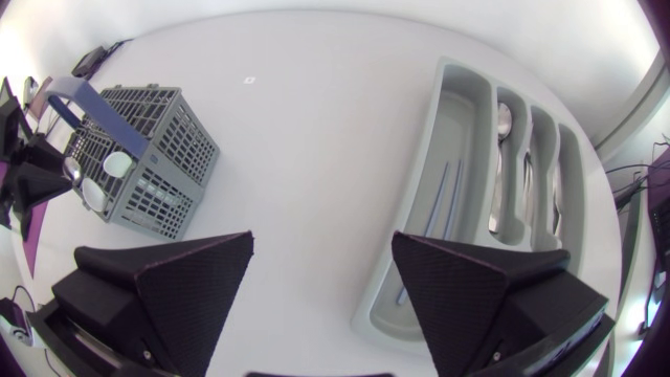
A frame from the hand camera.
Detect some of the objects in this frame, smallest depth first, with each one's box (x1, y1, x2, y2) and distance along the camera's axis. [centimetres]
- gray dishwasher cutlery basket: [47, 77, 220, 241]; 21.1 cm
- gray cutlery tray: [352, 58, 585, 355]; 25.4 cm
- metal spoon: [489, 103, 513, 234]; 27.0 cm

